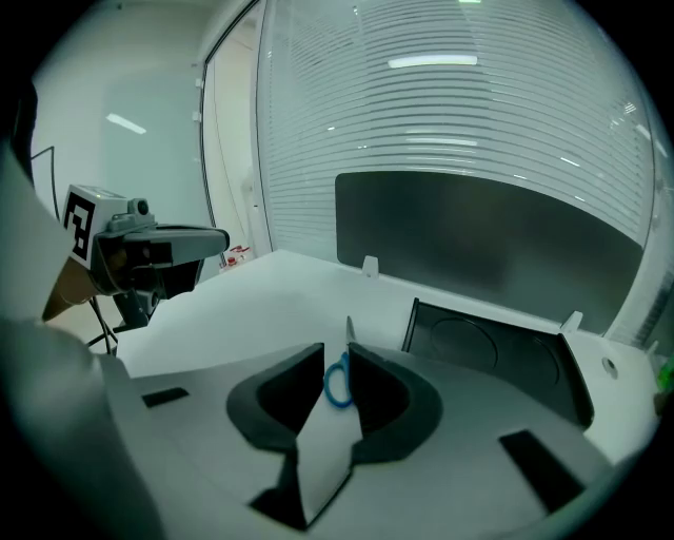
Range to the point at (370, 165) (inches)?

13.2 in

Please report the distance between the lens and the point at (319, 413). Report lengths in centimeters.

14.0 cm

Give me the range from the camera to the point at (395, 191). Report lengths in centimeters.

29.4 cm

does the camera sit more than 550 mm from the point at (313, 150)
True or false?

False

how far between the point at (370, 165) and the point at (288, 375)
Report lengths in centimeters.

41.2 cm

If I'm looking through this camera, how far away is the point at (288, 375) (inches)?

2.6 in

